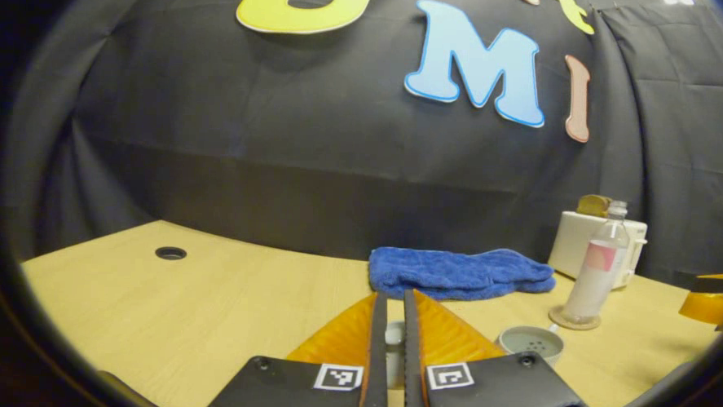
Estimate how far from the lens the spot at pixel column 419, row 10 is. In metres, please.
Close to 0.460 m.
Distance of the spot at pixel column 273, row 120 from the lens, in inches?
Its depth is about 18.4 in.
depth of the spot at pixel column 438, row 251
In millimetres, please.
Roughly 529 mm from the viewpoint.
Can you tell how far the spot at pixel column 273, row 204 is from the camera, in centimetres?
Roughly 50.0 cm from the viewpoint.
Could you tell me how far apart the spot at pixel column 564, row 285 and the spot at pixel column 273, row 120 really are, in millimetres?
Best guess: 727 mm.
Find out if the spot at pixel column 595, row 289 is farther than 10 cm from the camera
yep
